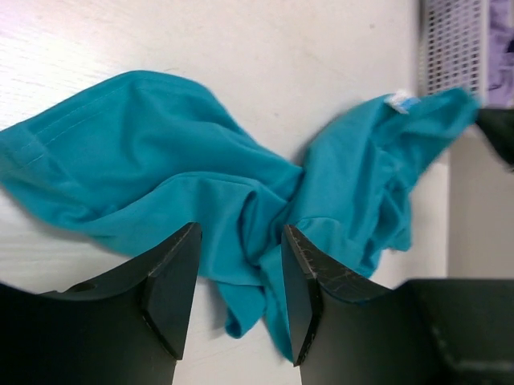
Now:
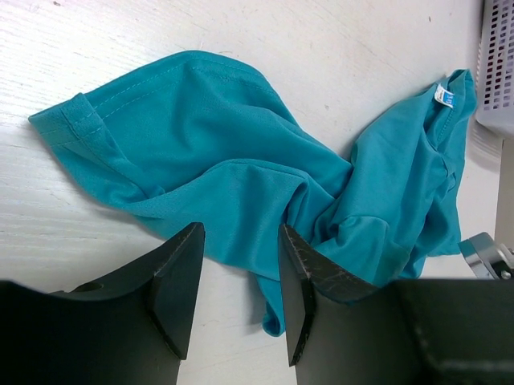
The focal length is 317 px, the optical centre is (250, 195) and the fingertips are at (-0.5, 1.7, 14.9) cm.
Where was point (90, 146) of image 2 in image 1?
[34, 172]
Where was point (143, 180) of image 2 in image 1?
[92, 200]
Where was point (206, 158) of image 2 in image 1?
[157, 174]
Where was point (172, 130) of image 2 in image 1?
[120, 149]
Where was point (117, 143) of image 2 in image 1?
[64, 166]
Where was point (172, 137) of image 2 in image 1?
[121, 156]
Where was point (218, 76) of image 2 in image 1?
[164, 94]
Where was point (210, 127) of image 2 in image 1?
[158, 144]
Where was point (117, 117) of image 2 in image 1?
[63, 140]
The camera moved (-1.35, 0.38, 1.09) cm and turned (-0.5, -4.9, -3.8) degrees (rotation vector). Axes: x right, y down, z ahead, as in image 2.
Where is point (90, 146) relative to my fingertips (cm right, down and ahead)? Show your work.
In image 1: (34, 172)
Lens distortion: small, but there's too little parallax to triangulate reliably
Depth by eye ~ 13.3 cm
Right of the camera = (x - centre x) * depth / focal length = (90 - 250) * 13.3 / 317 = -6.7 cm
Down from the camera = (y - centre y) * depth / focal length = (146 - 195) * 13.3 / 317 = -2.1 cm
Offset = (right, down, depth) - fingertips = (-6.7, -2.1, 13.3) - (-0.5, 1.7, 14.9) = (-6.2, -3.8, -1.6) cm
Between the fingers? no
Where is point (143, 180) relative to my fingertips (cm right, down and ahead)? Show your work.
In image 1: (92, 200)
Lens distortion: small
With the camera's turn undone = (92, 200) rotated by (0.5, 4.9, 3.8) degrees = (125, 188)
Parallax in x = 125 - 143 = -18 px
Pixels from centre = 125 - 250 = -125 px
Depth = (focal length * move right - pixels from centre * move ahead) / parallax = (317 * (-1.35) - (-125) * 1.09) / (-18) = (-427.95 - (-136.25)) / (-18) = -291.7 / (-18) = 16.2 cm
Right of the camera = (x - centre x) * depth / focal length = (143 - 250) * 16.2 / 317 = -5.5 cm
Down from the camera = (y - centre y) * depth / focal length = (180 - 195) * 16.2 / 317 = -0.8 cm
Offset = (right, down, depth) - fingertips = (-5.5, -0.8, 16.2) - (-0.5, 1.7, 14.9) = (-5.0, -2.5, 1.3) cm
Between the fingers? no
